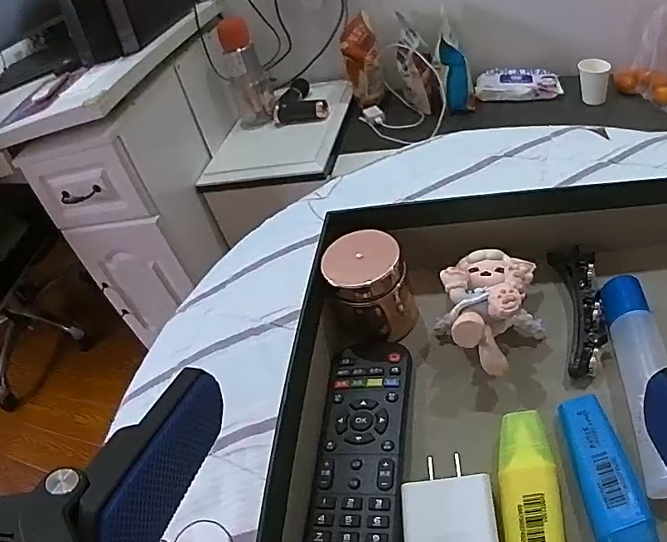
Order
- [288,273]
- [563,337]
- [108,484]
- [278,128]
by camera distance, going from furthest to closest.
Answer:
1. [278,128]
2. [288,273]
3. [563,337]
4. [108,484]

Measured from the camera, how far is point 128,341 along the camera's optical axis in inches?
55.56

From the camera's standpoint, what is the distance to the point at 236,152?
1.102m

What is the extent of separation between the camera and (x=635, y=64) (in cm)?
92.5

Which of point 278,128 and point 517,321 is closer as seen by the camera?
point 517,321

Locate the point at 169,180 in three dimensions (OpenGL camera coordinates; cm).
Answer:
(-33.3, 17.3, -97.8)

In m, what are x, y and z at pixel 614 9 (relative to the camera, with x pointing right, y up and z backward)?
(0.617, 0.591, -0.914)

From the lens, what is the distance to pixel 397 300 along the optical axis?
0.280m

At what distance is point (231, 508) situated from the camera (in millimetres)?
245

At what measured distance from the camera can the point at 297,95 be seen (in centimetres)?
114.8

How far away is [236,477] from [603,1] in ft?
3.813

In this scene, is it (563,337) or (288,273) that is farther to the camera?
(288,273)

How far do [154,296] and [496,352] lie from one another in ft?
3.321

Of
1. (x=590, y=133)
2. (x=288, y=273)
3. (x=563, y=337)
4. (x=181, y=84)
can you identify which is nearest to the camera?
(x=563, y=337)

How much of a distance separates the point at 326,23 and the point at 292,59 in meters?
0.133

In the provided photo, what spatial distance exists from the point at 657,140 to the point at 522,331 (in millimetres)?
237

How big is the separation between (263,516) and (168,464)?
0.109 meters

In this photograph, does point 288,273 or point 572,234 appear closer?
point 572,234

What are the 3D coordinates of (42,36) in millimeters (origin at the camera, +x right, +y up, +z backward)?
(-871, 628, -1182)

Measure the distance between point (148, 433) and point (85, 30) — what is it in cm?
105.9

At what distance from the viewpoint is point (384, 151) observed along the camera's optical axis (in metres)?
1.011

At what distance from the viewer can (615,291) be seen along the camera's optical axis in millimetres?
246

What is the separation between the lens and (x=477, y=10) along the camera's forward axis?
3.327 ft
